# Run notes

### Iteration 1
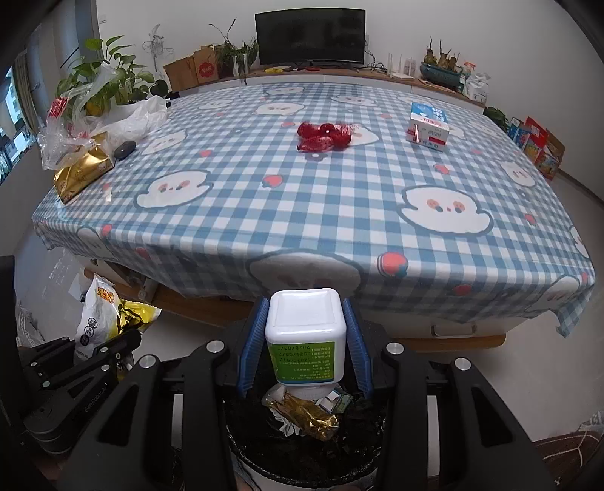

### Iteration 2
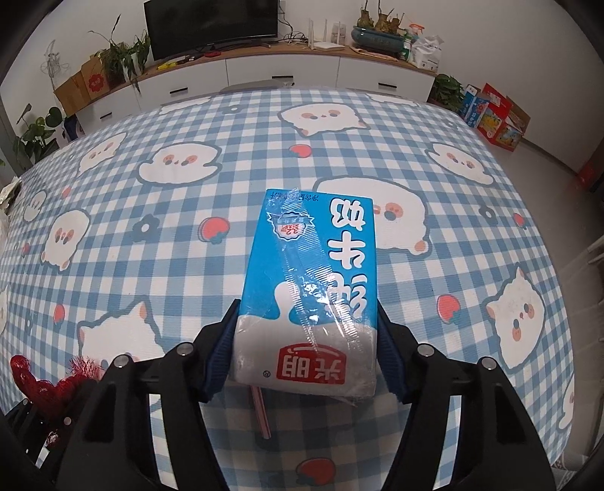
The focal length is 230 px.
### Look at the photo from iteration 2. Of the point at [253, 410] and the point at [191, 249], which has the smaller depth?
the point at [253, 410]

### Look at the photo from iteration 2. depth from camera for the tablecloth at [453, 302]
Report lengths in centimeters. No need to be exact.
15 centimetres

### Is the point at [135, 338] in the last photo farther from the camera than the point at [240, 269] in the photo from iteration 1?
no

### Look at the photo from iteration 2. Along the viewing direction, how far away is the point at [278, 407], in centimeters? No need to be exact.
11 centimetres

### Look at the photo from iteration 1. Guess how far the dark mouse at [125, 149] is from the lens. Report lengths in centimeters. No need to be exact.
34 centimetres

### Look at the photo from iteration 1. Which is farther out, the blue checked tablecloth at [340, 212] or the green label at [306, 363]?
the blue checked tablecloth

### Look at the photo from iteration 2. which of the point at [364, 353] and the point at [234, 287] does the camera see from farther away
the point at [234, 287]

